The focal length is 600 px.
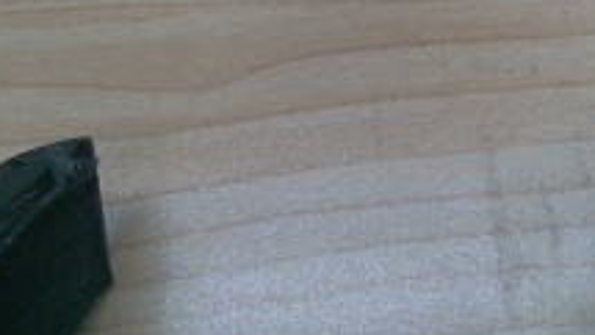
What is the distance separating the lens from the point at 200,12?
13.4cm

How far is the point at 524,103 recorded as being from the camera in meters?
0.12

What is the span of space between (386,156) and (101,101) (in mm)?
60

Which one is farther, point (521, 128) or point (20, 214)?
point (521, 128)

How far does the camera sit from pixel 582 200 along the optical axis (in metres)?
0.11

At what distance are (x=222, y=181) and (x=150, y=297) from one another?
0.03m

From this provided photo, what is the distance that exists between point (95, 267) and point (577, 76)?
0.10m

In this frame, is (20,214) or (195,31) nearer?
(20,214)

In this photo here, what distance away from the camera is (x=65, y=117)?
126 mm

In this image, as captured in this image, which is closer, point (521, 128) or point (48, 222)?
point (48, 222)

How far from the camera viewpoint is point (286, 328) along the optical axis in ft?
0.35

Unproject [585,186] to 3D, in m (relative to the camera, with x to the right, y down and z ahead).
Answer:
(0.056, 0.004, 0.114)

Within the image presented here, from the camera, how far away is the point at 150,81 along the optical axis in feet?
0.42

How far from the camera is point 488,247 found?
111 mm

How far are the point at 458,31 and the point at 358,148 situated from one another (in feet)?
0.12

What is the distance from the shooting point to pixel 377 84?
0.410 feet

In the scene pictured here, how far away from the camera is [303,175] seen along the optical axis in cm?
11.8

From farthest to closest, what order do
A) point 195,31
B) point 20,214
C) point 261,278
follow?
point 195,31 > point 261,278 > point 20,214

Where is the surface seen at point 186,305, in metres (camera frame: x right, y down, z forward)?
(-0.019, 0.024, 0.110)

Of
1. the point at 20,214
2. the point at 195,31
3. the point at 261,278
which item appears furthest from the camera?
the point at 195,31

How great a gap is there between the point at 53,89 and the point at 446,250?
0.09m

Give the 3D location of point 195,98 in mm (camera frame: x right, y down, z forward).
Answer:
(-21, -15, 126)

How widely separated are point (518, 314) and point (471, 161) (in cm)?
3.0
